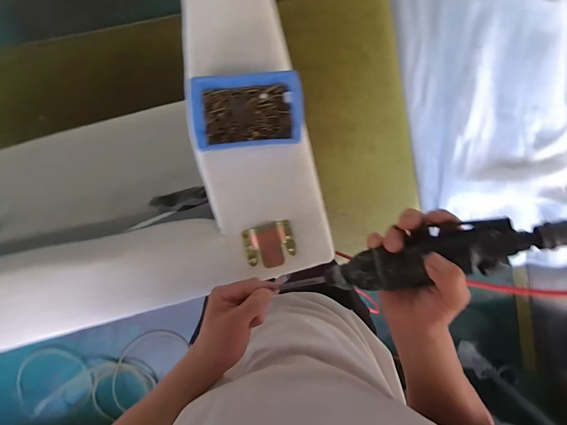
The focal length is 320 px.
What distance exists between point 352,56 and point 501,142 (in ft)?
2.43

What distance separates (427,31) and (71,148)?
5.209 feet

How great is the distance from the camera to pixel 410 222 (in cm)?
32.1

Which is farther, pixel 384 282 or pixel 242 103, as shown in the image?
pixel 242 103

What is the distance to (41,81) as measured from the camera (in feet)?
4.55

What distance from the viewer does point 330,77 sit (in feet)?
4.49

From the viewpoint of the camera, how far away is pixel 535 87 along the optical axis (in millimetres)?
1330

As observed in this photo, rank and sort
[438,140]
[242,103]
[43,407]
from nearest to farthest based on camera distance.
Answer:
1. [242,103]
2. [438,140]
3. [43,407]

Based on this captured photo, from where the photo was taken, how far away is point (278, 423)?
295 millimetres

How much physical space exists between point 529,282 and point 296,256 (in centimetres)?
190.7

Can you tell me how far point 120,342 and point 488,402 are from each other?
74.61 inches

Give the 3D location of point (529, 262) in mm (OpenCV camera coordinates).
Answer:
(1165, 237, 1504)

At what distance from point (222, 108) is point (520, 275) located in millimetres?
2003

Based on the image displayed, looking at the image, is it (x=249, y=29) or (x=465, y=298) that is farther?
(x=249, y=29)

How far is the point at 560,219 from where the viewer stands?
29.0 cm

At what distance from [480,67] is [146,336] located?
2.13 meters

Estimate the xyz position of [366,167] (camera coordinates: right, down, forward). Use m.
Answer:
(0.359, -0.196, 1.381)

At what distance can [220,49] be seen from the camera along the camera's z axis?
1.473 ft

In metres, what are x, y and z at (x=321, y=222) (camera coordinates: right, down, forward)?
(0.060, 0.016, 0.496)

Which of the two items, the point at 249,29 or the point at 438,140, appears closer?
the point at 249,29

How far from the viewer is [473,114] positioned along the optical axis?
1.40 metres

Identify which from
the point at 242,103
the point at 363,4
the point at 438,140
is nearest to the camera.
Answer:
the point at 242,103

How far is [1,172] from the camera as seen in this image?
1134mm
